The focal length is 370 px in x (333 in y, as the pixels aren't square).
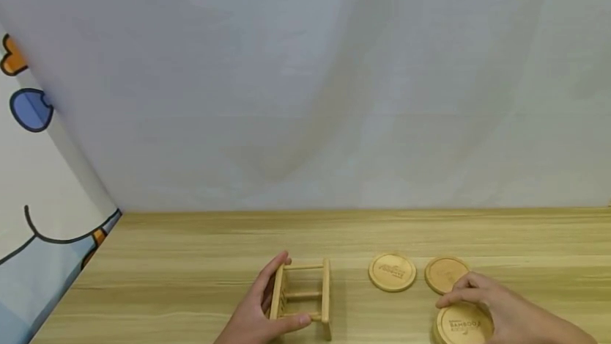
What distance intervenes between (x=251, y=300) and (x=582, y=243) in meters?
0.56

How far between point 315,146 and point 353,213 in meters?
0.17

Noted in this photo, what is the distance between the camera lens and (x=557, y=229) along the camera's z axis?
636 millimetres

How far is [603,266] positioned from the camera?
1.851 feet

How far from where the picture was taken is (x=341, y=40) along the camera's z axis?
562mm

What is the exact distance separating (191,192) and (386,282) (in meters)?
0.43

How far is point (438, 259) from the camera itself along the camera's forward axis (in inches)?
24.54

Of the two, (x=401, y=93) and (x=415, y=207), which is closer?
(x=401, y=93)

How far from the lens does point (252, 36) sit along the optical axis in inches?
22.72

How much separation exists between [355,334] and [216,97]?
1.554ft

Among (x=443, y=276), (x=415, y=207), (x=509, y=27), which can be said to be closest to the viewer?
(x=509, y=27)

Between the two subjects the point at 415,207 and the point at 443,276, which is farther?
the point at 415,207

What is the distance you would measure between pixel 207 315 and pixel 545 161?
652 millimetres

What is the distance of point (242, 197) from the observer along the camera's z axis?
784 mm

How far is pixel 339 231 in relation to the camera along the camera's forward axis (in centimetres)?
71.4

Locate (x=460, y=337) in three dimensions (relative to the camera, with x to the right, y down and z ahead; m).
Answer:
(0.205, 0.243, 0.485)

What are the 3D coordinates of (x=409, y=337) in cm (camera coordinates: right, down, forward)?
(15.0, 26.3, 53.8)

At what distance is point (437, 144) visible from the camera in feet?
2.12

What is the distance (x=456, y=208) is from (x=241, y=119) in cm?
45.3

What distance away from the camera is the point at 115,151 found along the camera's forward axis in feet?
2.47

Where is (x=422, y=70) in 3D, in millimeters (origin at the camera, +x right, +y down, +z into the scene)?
(188, -180, 571)

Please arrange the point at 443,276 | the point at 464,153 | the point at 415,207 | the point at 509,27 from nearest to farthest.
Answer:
the point at 509,27
the point at 443,276
the point at 464,153
the point at 415,207

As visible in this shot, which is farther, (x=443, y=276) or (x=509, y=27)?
(x=443, y=276)
